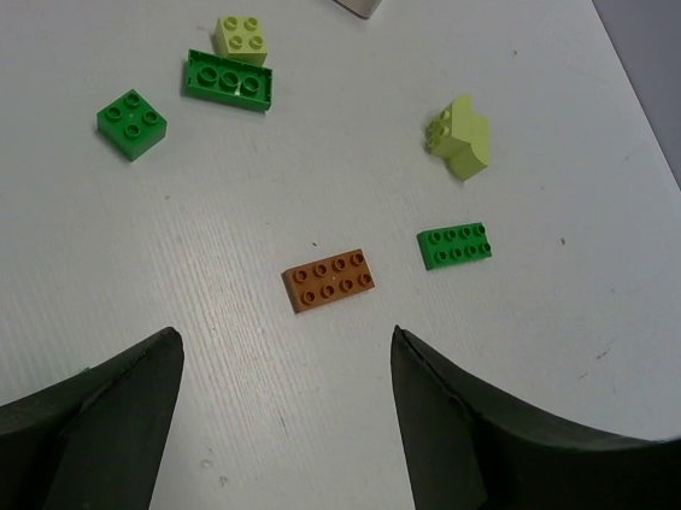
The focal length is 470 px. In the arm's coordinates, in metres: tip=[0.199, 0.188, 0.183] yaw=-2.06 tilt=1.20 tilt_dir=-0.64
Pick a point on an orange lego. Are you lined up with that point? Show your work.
Orange lego: pixel (317, 283)
Spot straight below the gripper: (196, 383)
Error right in the picture ≈ 0.079 m
Error up in the picture ≈ 0.074 m
Picture right, in the arm's axes = (cos(yaw), sin(yaw)) = (cos(-2.06), sin(-2.06)) = (-0.470, -0.883)
Picture up, in the arm's axes = (-sin(yaw), cos(yaw)) = (0.883, -0.470)
Move = error right × picture right + error up × picture up = 0.079 × (-0.470, -0.883) + 0.074 × (0.883, -0.470) = (0.028, -0.105) m
New position = tip + move = (0.199, 0.188) + (0.028, -0.105) = (0.227, 0.083) m
Distance to move = √(0.028² + (-0.105)²) = 0.109 m
Lined up (within 0.02 m)? 0.109 ≥ 0.02, so no
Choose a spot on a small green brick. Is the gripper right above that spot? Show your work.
Small green brick: pixel (453, 245)
Spot straight below the gripper: (196, 383)
Error right in the picture ≈ 0.199 m
Error up in the picture ≈ 0.120 m
Picture right, in the arm's axes = (cos(yaw), sin(yaw)) = (cos(-2.06), sin(-2.06)) = (-0.470, -0.883)
Picture up, in the arm's axes = (-sin(yaw), cos(yaw)) = (0.883, -0.470)
Move = error right × picture right + error up × picture up = 0.199 × (-0.470, -0.883) + 0.120 × (0.883, -0.470) = (0.012, -0.232) m
New position = tip + move = (0.199, 0.188) + (0.012, -0.232) = (0.211, -0.044) m
Distance to move = √(0.012² + (-0.232)²) = 0.232 m
Lined up (within 0.02 m)? 0.232 ≥ 0.02, so no
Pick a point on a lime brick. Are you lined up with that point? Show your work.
Lime brick: pixel (458, 133)
Spot straight below the gripper: (196, 383)
Error right in the picture ≈ 0.193 m
Error up in the picture ≈ 0.210 m
Picture right, in the arm's axes = (cos(yaw), sin(yaw)) = (cos(-2.06), sin(-2.06)) = (-0.470, -0.883)
Picture up, in the arm's axes = (-sin(yaw), cos(yaw)) = (0.883, -0.470)
Move = error right × picture right + error up × picture up = 0.193 × (-0.470, -0.883) + 0.210 × (0.883, -0.470) = (0.095, -0.269) m
New position = tip + move = (0.199, 0.188) + (0.095, -0.269) = (0.294, -0.081) m
Distance to move = √(0.095² + (-0.269)²) = 0.285 m
Lined up (within 0.02 m)? 0.285 ≥ 0.02, so no
